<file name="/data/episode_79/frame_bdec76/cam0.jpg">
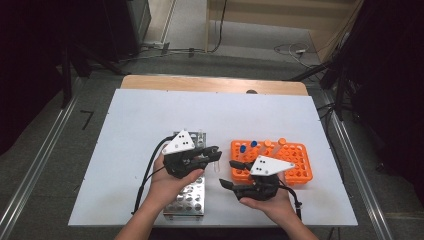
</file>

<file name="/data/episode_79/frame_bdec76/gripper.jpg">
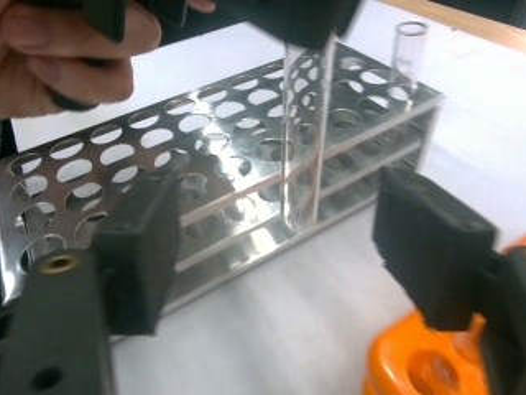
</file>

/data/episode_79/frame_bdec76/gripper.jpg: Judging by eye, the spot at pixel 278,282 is 21.4 centimetres from the camera.
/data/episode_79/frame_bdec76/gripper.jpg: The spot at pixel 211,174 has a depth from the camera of 17.7 centimetres.
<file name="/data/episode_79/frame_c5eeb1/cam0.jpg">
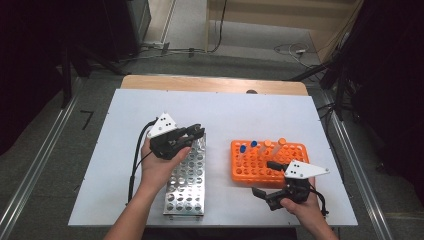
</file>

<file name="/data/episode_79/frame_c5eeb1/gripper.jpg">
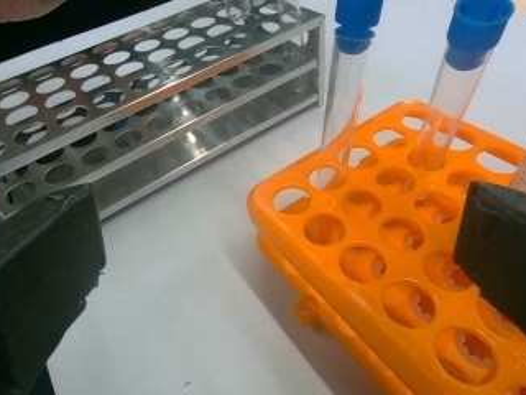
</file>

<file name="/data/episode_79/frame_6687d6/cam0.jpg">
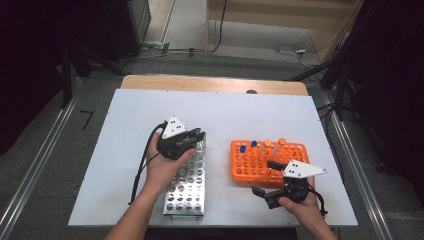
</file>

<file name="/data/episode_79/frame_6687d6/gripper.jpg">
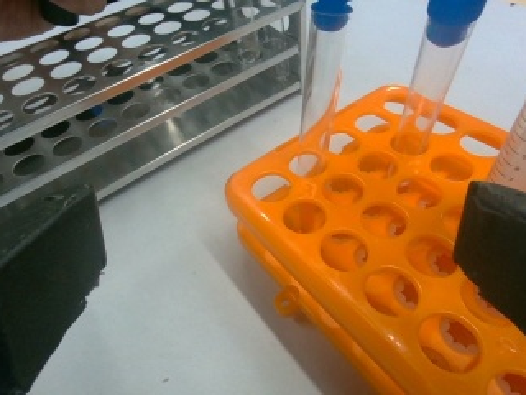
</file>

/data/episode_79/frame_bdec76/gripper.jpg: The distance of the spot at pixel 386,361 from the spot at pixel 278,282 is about 8.9 centimetres.
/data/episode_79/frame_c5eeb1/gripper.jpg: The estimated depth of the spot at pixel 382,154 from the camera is 18.4 centimetres.
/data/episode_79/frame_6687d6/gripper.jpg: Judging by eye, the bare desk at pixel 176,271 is 19.4 centimetres from the camera.
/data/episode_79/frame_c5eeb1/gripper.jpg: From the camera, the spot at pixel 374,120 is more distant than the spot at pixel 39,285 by 13.9 centimetres.
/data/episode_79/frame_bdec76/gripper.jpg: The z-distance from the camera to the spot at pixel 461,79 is 35.6 centimetres.
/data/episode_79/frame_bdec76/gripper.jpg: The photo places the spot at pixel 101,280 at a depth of 6.8 centimetres.
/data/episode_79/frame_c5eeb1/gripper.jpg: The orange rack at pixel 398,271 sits 13.8 centimetres from the camera.
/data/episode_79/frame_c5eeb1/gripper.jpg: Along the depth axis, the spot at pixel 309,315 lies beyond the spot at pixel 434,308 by 3.5 centimetres.
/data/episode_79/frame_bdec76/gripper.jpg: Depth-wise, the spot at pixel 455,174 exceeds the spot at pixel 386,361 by 13.2 centimetres.
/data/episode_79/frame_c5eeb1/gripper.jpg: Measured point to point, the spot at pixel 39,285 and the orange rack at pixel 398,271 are 12.0 centimetres apart.
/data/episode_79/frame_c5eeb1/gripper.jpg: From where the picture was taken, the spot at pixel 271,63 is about 26.5 centimetres away.
